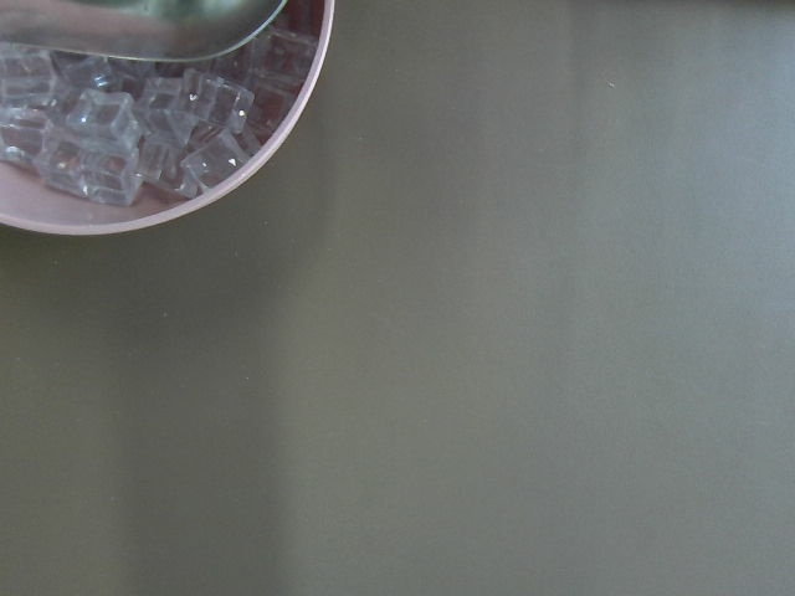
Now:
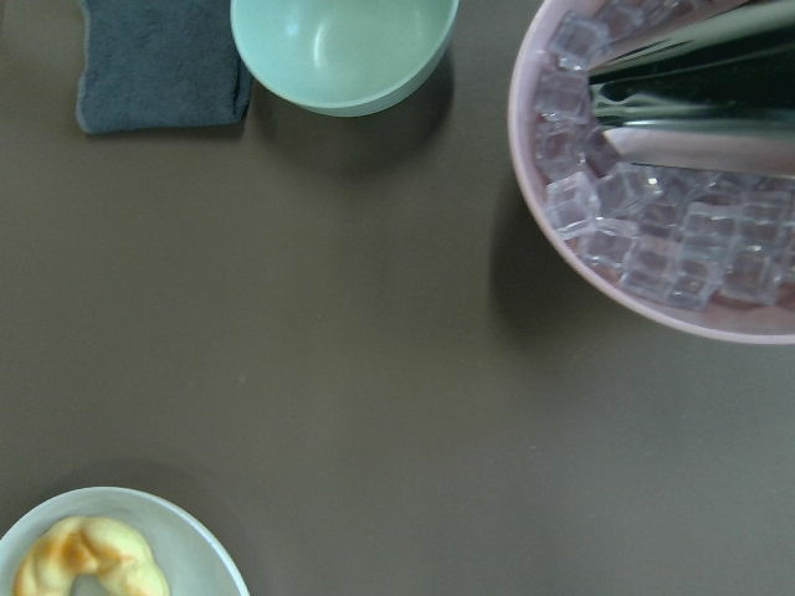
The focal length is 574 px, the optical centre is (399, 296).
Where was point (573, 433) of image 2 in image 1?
[58, 340]
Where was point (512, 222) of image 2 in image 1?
out of view
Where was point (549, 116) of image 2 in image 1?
out of view
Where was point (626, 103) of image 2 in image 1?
out of view
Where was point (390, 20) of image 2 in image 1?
out of view
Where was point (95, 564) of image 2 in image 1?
out of view
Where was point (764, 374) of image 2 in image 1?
[238, 267]
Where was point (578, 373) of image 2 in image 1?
[59, 278]
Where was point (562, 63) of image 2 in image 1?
out of view
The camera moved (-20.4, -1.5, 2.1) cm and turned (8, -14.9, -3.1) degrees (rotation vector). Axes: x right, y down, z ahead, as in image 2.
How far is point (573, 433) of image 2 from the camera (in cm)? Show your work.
Same point in image 1: (58, 340)
Lens distortion: small
Corrected for the turn = (58, 340) rotated by (-8, 14.9, 3.1) degrees = (229, 400)
Shift in x = 229 - 573 = -344 px
Pixels from centre = 229 - 399 = -170 px
Depth = (focal length × move right - pixels from centre × move ahead) / shift = (574 × (-20.4) - (-170) × 2.1) / (-344) = (-11709.6 - (-357)) / (-344) = -11352.6 / (-344) = 33.0 cm
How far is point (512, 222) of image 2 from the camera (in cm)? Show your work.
Same point in image 1: out of view, so can't triangulate
Depth by eye ≈ 34.9 cm
